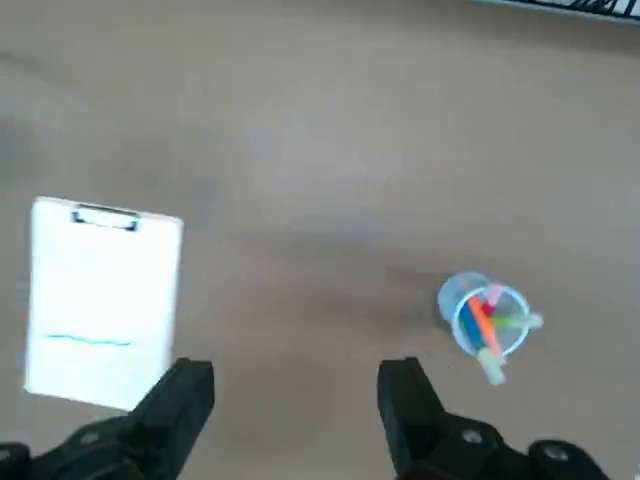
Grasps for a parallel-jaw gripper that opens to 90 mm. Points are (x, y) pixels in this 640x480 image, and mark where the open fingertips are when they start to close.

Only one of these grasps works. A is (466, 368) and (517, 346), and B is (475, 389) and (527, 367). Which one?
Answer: A

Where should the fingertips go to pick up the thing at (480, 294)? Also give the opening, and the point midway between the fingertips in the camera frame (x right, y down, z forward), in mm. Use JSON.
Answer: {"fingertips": [[440, 318], [499, 274]], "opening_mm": 90, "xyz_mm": [181, 65, 477]}

